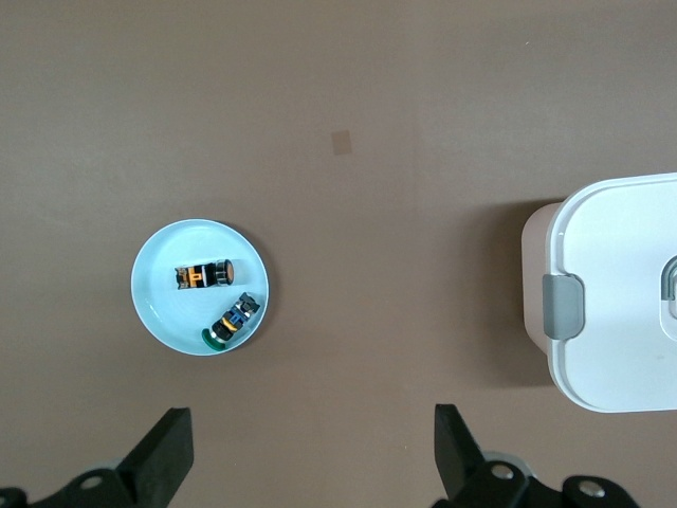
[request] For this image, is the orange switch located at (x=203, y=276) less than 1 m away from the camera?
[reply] yes
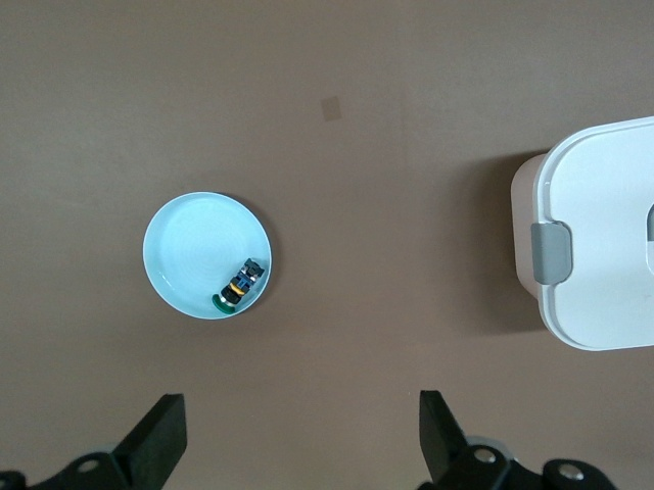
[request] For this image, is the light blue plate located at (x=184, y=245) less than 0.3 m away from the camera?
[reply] no
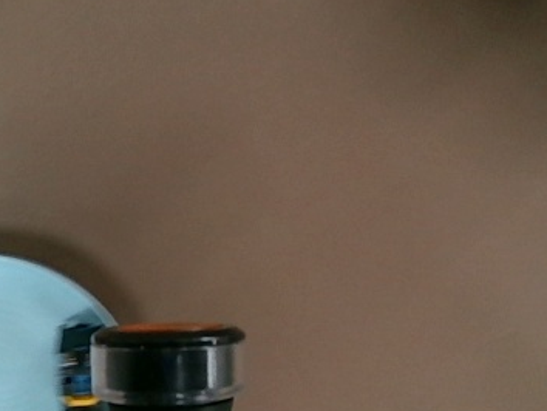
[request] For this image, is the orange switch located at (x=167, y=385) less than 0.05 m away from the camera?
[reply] no
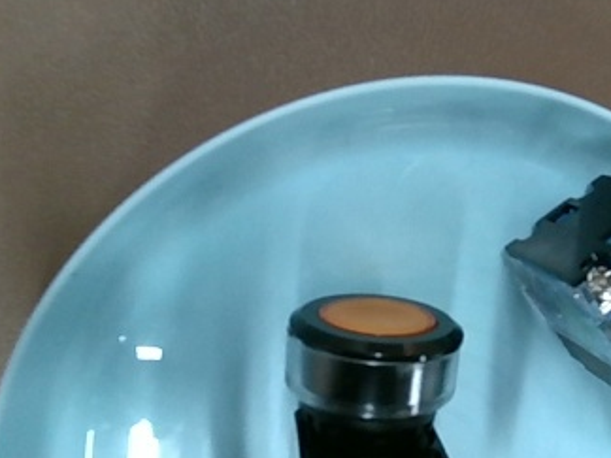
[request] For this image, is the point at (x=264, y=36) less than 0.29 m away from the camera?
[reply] yes
